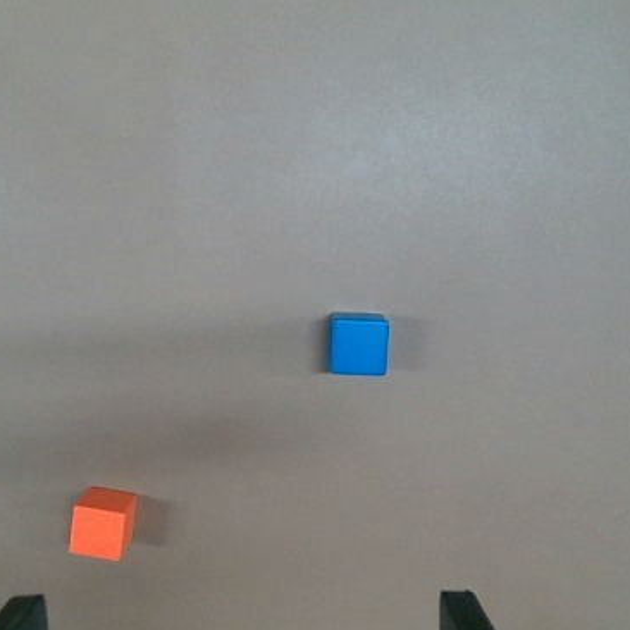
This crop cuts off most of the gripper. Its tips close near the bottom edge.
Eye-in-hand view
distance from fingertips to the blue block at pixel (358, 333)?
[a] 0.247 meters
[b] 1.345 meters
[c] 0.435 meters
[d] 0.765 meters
[c]
